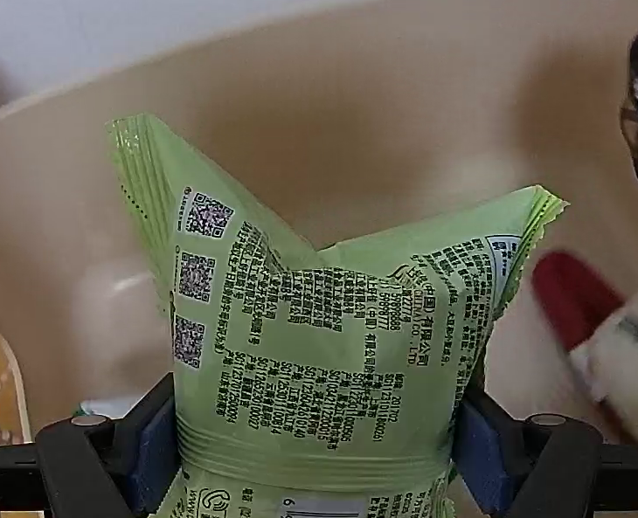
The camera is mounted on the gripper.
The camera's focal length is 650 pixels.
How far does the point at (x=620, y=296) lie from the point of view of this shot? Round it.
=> 0.28 m
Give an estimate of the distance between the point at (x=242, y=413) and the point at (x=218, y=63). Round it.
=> 0.14 m
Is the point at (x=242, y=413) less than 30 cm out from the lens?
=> yep
